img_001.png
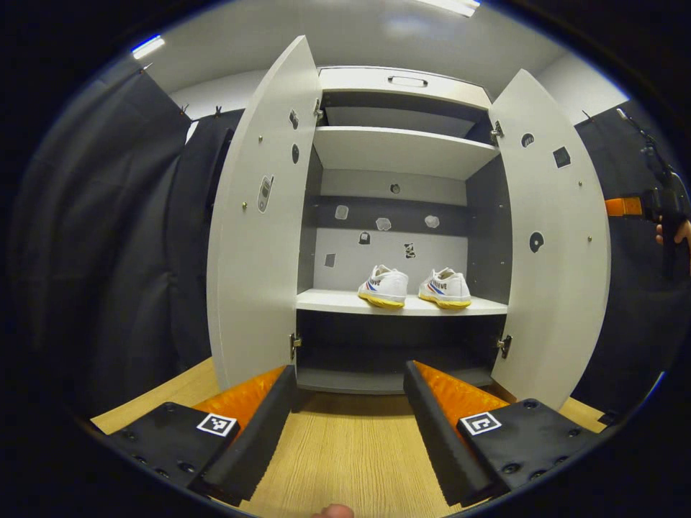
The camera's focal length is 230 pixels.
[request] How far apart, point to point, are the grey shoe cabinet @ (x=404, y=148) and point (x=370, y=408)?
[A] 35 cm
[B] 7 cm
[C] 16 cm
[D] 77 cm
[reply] D
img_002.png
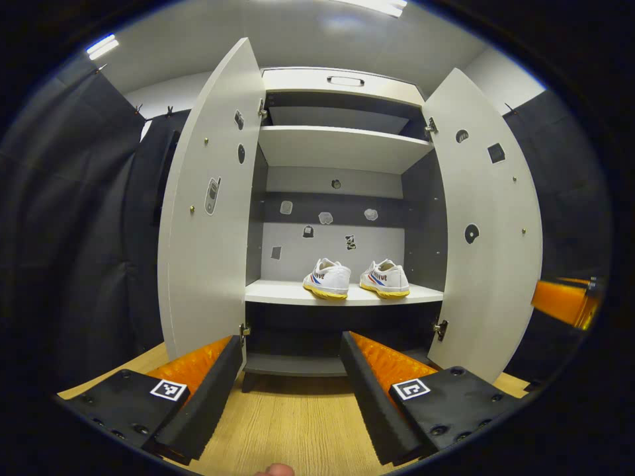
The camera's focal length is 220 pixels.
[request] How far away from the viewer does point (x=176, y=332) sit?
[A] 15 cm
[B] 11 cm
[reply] A
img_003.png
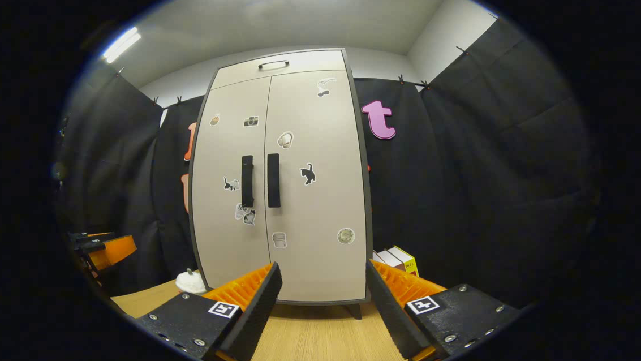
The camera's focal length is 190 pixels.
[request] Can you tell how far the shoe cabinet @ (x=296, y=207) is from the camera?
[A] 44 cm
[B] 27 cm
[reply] A
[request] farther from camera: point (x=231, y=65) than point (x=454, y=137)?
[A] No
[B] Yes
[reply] A
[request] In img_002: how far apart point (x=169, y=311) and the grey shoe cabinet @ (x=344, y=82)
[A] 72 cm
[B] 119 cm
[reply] A
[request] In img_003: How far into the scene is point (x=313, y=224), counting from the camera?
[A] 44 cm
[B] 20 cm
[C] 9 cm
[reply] A
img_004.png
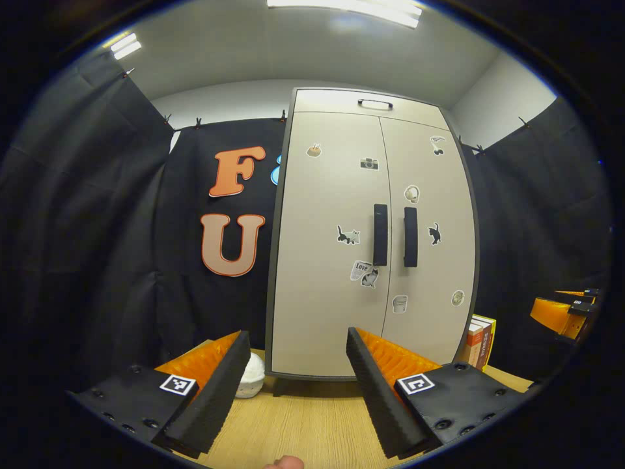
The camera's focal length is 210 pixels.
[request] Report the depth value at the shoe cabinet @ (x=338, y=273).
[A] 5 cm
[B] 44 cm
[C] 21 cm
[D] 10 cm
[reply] B
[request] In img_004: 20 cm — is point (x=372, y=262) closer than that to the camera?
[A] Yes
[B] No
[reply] B
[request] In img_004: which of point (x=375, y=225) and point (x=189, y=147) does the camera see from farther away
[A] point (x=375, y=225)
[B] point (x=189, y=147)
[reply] B
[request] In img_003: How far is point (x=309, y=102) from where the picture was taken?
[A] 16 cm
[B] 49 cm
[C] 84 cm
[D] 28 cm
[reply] B
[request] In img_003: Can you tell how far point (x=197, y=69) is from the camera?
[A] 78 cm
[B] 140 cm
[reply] B
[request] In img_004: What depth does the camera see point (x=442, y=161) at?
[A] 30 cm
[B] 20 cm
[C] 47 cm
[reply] C
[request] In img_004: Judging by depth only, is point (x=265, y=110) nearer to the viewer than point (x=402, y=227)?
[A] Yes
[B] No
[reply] B
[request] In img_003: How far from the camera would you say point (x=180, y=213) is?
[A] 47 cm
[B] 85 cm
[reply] B
